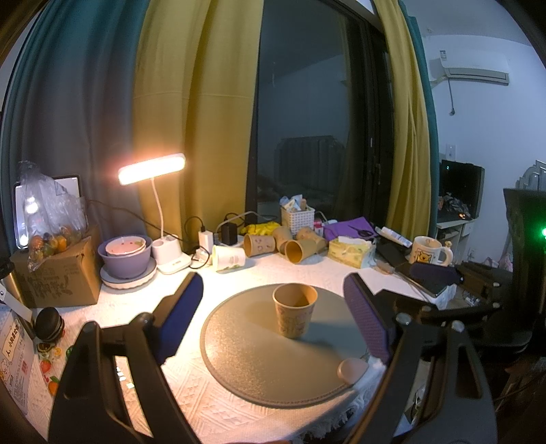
For a narrow frame that holds only half the photo, right or left, which half should go in so the purple bowl at (124, 267) is included? -> left
Sorting the paper cup at (294, 301) and the desk lamp at (169, 256) by pixel x in descending order, which comes first, the paper cup at (294, 301) or the desk lamp at (169, 256)? -> the paper cup
Suppose the desk lamp at (169, 256) gets bumped leftward in the photo. Does that move it toward the centre? -> no
To grab the purple bowl at (124, 267), should the gripper move toward the right or left side of the image? -> left
